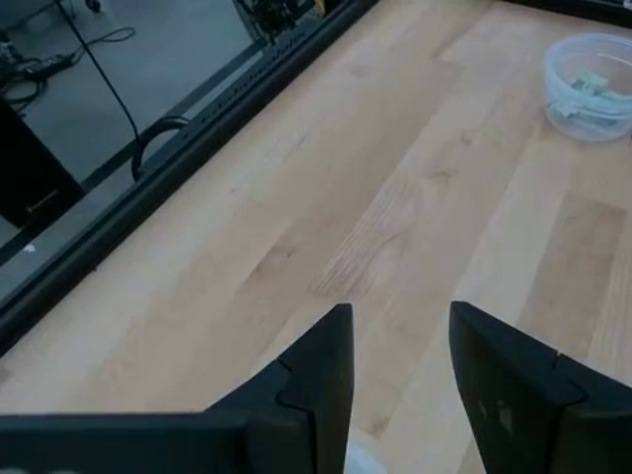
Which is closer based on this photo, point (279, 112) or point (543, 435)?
point (543, 435)

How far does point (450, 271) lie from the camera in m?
0.31

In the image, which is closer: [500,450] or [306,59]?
[500,450]

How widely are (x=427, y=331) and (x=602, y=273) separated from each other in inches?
5.51

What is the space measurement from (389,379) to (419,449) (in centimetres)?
4.5

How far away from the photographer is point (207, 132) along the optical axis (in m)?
0.41

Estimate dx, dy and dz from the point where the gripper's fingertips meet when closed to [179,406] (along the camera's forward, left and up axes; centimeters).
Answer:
(17.4, 10.8, -8.9)

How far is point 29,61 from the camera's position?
7.591ft

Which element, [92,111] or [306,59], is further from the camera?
[92,111]

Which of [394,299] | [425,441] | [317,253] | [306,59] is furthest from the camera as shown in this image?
[306,59]

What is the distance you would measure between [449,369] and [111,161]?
6.049ft

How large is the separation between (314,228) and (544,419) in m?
0.30

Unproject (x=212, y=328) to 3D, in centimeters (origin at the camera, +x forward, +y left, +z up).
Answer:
(31.1, 7.3, -6.5)

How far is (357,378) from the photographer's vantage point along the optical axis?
27.5 cm

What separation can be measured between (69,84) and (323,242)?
2335mm

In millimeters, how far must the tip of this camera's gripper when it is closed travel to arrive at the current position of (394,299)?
202

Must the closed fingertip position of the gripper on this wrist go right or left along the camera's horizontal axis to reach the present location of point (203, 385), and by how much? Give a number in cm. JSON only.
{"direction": "left", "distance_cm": 9.5}

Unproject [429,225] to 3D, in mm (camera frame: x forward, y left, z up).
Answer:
(339, -92, 9)

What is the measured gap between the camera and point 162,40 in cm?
236.5

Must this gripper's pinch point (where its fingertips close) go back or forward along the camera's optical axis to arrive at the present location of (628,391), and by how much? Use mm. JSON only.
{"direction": "back", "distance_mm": 50}

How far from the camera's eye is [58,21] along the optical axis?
101.98 inches

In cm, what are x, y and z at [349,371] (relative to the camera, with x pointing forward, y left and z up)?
(9.0, -0.7, -2.9)

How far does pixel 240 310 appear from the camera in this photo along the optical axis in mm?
317

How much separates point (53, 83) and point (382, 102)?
2321mm

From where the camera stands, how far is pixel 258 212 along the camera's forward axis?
36.9 cm

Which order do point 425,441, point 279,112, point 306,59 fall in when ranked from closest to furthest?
point 425,441
point 279,112
point 306,59

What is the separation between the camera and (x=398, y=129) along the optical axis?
409 millimetres
